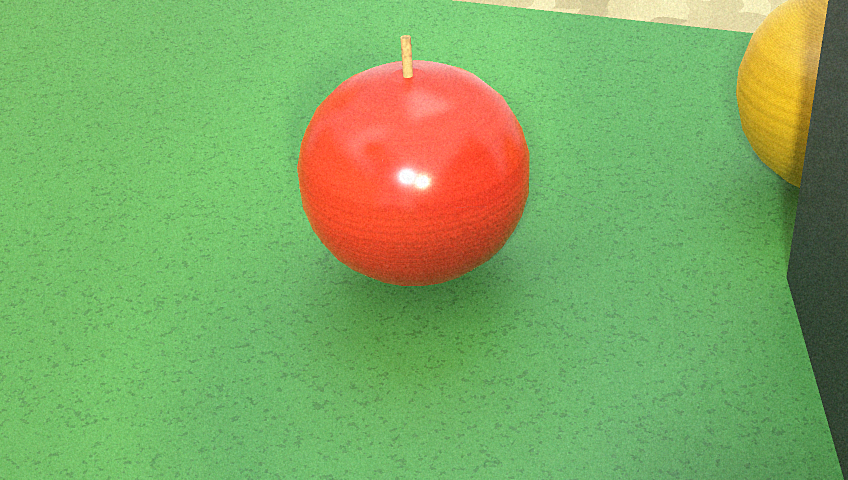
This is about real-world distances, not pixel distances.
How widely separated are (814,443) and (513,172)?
93 mm

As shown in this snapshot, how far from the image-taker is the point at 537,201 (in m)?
0.337

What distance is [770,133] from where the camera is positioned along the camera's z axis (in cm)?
31.2

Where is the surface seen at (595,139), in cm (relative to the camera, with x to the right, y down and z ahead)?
(5.4, -3.2, 36.6)

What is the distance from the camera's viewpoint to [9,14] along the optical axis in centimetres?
47.8

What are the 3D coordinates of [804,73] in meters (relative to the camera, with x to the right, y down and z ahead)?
(0.098, -0.043, 0.300)

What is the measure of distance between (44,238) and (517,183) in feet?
0.464

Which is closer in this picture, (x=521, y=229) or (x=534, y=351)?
(x=534, y=351)

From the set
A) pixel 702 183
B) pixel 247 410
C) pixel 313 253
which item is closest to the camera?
pixel 247 410

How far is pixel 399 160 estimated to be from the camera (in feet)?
0.887

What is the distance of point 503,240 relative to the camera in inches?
11.45

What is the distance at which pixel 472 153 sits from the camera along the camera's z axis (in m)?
0.274

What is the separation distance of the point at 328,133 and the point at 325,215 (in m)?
0.020

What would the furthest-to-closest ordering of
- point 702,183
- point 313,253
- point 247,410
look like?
point 702,183
point 313,253
point 247,410

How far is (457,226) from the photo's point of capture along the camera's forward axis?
0.905ft

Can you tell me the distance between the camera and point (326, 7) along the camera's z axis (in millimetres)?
467

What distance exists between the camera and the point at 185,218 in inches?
13.34

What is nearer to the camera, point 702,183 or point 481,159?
point 481,159

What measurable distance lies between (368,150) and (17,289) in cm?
11.0

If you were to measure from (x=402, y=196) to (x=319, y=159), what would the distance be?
0.024 metres

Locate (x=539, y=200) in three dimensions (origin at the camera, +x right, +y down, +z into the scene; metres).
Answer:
(0.034, -0.011, 0.337)

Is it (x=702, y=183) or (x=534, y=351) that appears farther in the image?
(x=702, y=183)

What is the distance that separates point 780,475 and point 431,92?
11.7 cm
